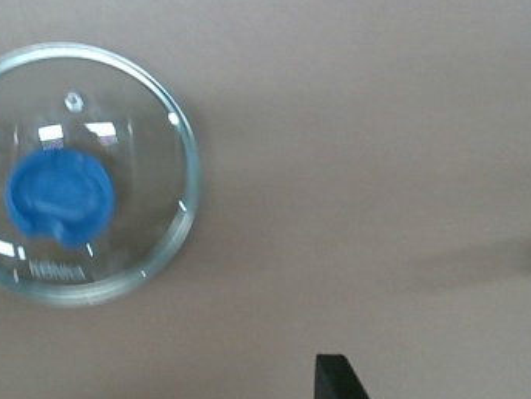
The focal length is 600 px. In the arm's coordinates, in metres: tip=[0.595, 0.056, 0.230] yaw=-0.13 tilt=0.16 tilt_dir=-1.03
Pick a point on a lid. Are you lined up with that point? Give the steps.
Lid: pixel (62, 163)
Spot straight below the gripper: (128, 160)
Gap right in the picture ≈ -0.038 m
Gap up in the picture ≈ 0.009 m
Picture right, in the arm's axes = (cos(yaw), sin(yaw)) = (cos(-0.13), sin(-0.13)) = (0.992, -0.130)
Picture up, in the arm's axes = (-sin(yaw), cos(yaw)) = (0.130, 0.992)
Move = gap right × picture right + gap up × picture up = -0.038 × (0.992, -0.130) + 0.009 × (0.130, 0.992) = (-0.037, 0.014) m
New position = tip + move = (0.595, 0.056) + (-0.037, 0.014) = (0.558, 0.070) m
Length of the move = √((-0.037)² + 0.014²) = 0.040 m
Lined up (within 0.02 m)? 0.040 ≥ 0.02, so no
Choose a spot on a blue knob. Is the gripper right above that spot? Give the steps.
Blue knob: pixel (59, 197)
Spot straight below the gripper: (128, 160)
Gap right in the picture ≈ -0.040 m
Gap up in the picture ≈ -0.009 m
Picture right, in the arm's axes = (cos(yaw), sin(yaw)) = (cos(-0.13), sin(-0.13)) = (0.992, -0.130)
Picture up, in the arm's axes = (-sin(yaw), cos(yaw)) = (0.130, 0.992)
Move = gap right × picture right + gap up × picture up = -0.040 × (0.992, -0.130) + (-0.009) × (0.130, 0.992) = (-0.041, -0.004) m
New position = tip + move = (0.595, 0.056) + (-0.041, -0.004) = (0.554, 0.052) m
Length of the move = √((-0.041)² + (-0.004)²) = 0.041 m
Lined up (within 0.02 m)? 0.041 ≥ 0.02, so no
